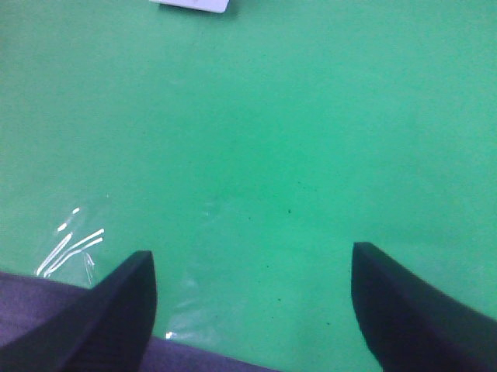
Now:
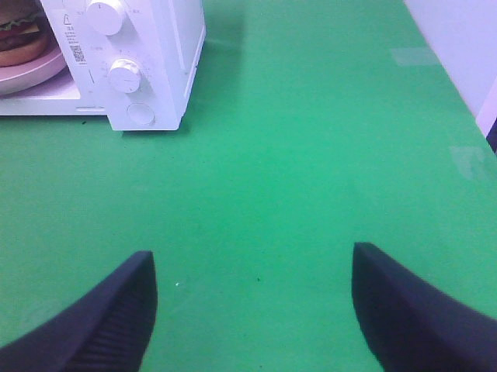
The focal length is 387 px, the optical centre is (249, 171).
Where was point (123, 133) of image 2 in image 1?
[161, 6]
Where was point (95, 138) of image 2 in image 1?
[128, 5]
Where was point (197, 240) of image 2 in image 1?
[229, 155]
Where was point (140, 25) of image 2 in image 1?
out of view
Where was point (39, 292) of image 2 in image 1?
[66, 181]
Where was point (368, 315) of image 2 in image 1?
on the gripper
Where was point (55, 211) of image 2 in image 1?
[83, 92]
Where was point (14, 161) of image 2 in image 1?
[38, 21]
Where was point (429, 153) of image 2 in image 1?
out of view
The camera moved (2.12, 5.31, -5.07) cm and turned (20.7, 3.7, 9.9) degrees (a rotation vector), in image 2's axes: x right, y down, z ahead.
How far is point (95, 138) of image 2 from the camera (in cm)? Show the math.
Same point in image 1: (128, 5)
Lens distortion: small
With the camera's turn undone = (128, 5) rotated by (-20.7, -3.7, -9.9) degrees = (96, 175)
Disparity in y = 175 - 138 = 37 px
Pixels from centre = 175 - 171 = 4 px
Depth = (focal length × move down - pixels from centre × move ahead) / disparity = (387 × 5.31 - 4 × (-5.07)) / 37 = (2054.97 - (-20.28)) / 37 = 2075.25 / 37 = 56.1 cm
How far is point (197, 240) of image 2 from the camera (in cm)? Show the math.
Same point in image 1: (229, 155)
Lens distortion: small
With the camera's turn undone = (229, 155) rotated by (-20.7, -3.7, -9.9) degrees = (212, 305)
Disparity in y = 305 - 240 = 65 px
Pixels from centre = 305 - 171 = 134 px
Depth = (focal length × move down - pixels from centre × move ahead) / disparity = (387 × 5.31 - 134 × (-5.07)) / 65 = (2054.97 - (-679.38)) / 65 = 2734.35 / 65 = 42.1 cm
